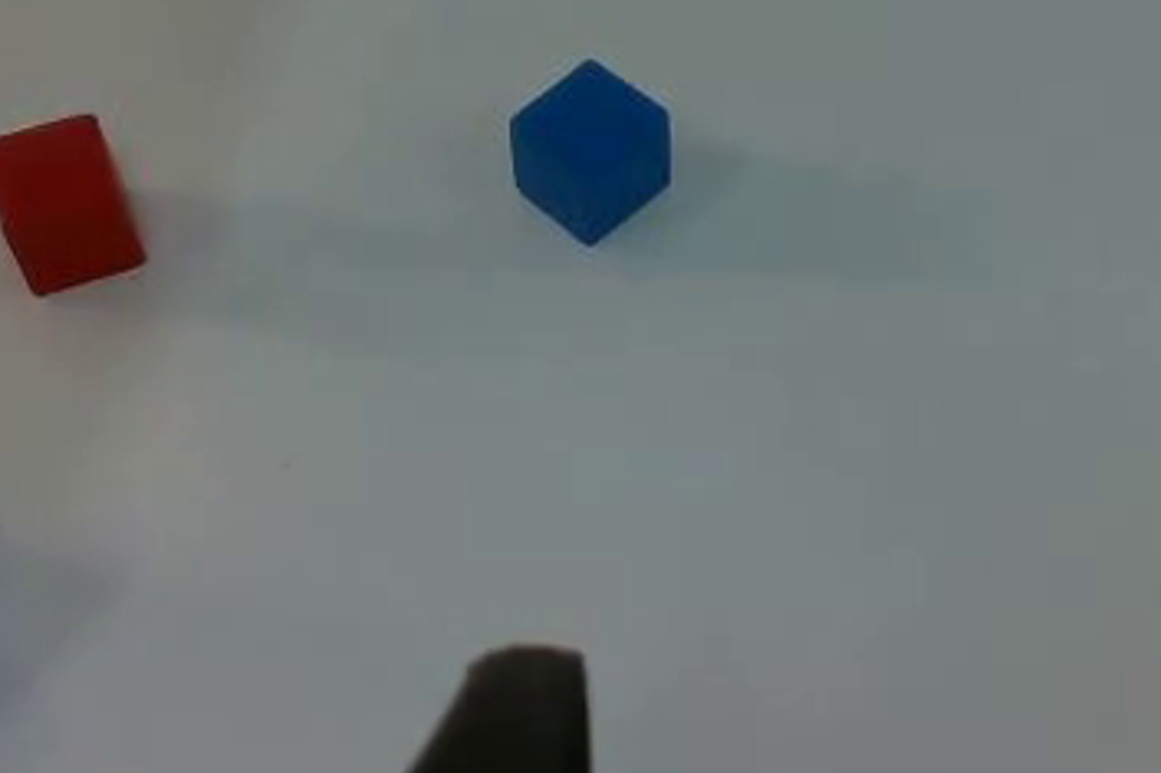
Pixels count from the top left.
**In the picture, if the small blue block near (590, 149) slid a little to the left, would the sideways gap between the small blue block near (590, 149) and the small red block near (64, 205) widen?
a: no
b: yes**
a

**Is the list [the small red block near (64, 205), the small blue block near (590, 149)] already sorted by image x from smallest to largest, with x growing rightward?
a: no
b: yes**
b

